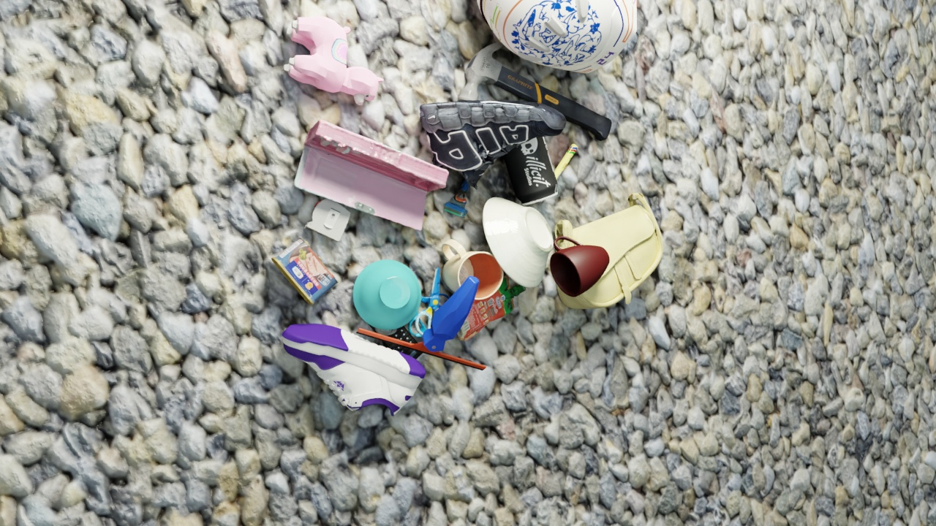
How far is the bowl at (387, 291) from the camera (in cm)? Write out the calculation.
Opposite edges: (387, 259), (387, 331)
Actual span ≈ 12.1 cm
Span in pixels = 331 - 259 = 72 px
Focal length ≈ 670 px
Distance = focal length * actual span / span in pixels = 670 * 12.1 / 72 = 112.6 cm
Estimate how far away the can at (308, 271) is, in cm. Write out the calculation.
Opposite edges: (286, 248), (325, 293)
Actual span ≈ 9.7 cm
Span in pixels = sqrt((325 - 286)^2 + (293 - 248)^2) = 60 px
Distance = focal length * actual span / span in pixels = 670 * 9.7 / 60 = 108.3 cm
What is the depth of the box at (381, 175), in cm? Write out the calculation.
Opposite edges: (307, 134), (444, 187)
Actual span ≈ 24.3 cm
Span in pixels = sqrt((444 - 307)^2 + (187 - 134)^2) = 147 px
Distance = focal length * actual span / span in pixels = 670 * 24.3 / 147 = 110.8 cm
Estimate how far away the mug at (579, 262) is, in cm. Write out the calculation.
Opposite edges: (550, 257), (604, 273)
Actual span ≈ 10.0 cm
Span in pixels = sqrt((604 - 550)^2 + (273 - 257)^2) = 56 px
Distance = focal length * actual span / span in pixels = 670 * 10.0 / 56 = 119.6 cm
